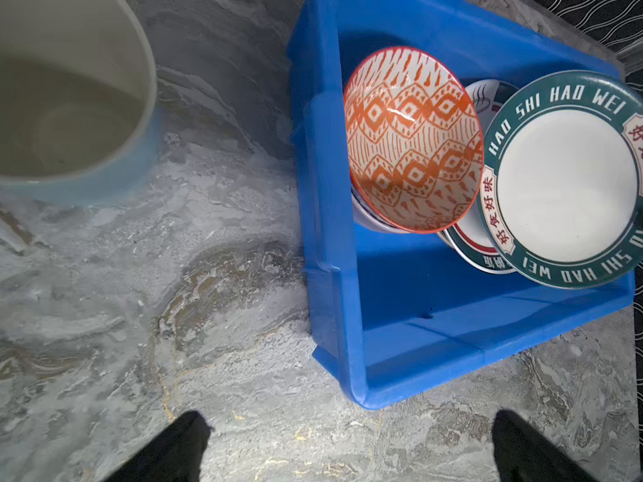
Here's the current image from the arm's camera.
What distance is the pale blue mug at (31,94) from the camera at?
Options: 8.9 centimetres | 17.8 centimetres
Answer: 17.8 centimetres
With depth held fixed, what translation aligns the gripper with the pale blue mug at (31,94)?
Options: 18.5 centimetres left, 8.6 centimetres up | 18.5 centimetres left, 8.6 centimetres down | 18.5 centimetres right, 8.6 centimetres up | 18.5 centimetres right, 8.6 centimetres down
Answer: 18.5 centimetres left, 8.6 centimetres up
